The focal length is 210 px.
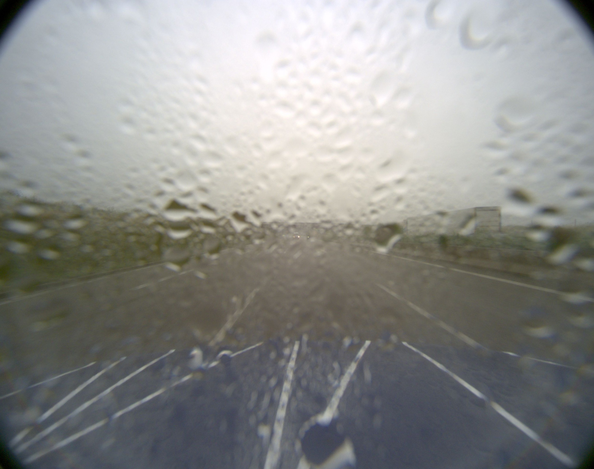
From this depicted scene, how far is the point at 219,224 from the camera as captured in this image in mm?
50569

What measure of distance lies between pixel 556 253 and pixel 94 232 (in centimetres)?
2528

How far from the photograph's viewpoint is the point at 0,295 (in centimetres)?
630

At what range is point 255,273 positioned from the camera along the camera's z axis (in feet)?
30.7

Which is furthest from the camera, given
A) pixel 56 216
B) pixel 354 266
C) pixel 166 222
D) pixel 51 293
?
pixel 166 222

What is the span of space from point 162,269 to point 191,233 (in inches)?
810

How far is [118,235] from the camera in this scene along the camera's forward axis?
17.6 metres

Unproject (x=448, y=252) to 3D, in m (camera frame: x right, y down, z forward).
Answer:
(7.31, 0.75, 10.13)

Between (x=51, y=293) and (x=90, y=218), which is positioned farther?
(x=90, y=218)

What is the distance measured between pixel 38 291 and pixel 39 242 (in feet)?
23.9

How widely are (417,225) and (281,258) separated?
2644 cm

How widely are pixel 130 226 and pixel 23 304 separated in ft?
58.8

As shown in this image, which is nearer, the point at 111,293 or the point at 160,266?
the point at 111,293

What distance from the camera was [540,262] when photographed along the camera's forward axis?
628 cm

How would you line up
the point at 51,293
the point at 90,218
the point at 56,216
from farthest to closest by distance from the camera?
1. the point at 90,218
2. the point at 56,216
3. the point at 51,293

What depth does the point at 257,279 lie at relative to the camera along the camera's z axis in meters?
8.01

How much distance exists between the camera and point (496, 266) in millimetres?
7594

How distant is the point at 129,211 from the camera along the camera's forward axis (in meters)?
34.1

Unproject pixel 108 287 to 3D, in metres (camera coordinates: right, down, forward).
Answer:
(-6.77, 1.80, 7.43)

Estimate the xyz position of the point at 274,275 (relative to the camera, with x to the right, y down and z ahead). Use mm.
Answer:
(-993, 1596, 8679)

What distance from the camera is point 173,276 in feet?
29.9

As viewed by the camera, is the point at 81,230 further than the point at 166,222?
No

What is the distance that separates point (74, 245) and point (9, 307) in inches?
407
